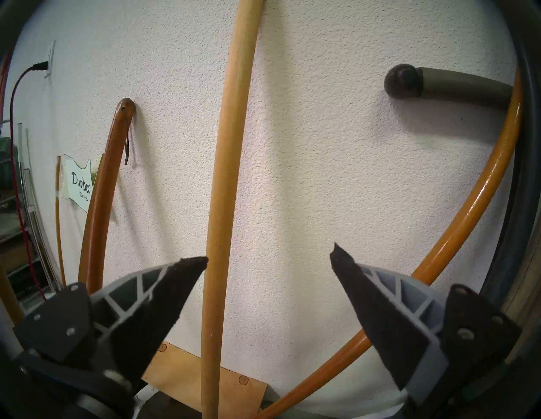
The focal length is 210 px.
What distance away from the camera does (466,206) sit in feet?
0.556

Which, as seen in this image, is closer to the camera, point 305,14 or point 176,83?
point 305,14

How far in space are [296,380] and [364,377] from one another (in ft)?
0.548

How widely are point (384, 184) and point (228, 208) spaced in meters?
0.206

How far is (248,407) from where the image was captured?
43.5 cm

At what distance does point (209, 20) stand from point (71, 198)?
60.2 centimetres

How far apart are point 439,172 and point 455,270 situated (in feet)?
0.512

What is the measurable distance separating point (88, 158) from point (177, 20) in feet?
1.255

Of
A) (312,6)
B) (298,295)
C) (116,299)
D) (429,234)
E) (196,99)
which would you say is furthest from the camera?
(298,295)

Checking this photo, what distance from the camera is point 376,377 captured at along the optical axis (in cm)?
37.5

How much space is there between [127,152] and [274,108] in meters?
0.312

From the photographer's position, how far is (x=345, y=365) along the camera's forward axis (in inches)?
9.04

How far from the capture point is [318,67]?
0.802 feet

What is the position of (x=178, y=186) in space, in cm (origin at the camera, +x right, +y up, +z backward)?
(-16.5, 3.6, -37.3)

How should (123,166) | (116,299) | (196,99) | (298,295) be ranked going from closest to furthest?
(116,299)
(196,99)
(298,295)
(123,166)

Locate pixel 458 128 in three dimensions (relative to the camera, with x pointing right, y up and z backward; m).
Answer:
(0.237, 0.096, -0.211)

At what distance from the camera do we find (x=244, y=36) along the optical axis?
21.7 cm

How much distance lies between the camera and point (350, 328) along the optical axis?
35.3 centimetres

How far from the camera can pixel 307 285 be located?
0.352m

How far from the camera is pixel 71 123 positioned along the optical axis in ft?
1.421

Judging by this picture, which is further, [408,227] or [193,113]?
[193,113]

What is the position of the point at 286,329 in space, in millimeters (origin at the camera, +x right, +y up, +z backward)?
(39, -254, -402)

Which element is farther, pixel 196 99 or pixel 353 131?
pixel 196 99
